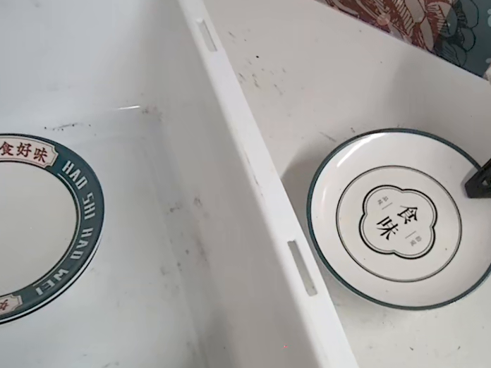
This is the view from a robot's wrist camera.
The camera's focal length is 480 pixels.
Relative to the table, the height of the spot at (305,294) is 0.146 m.
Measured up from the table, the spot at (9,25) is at 0.107 m.
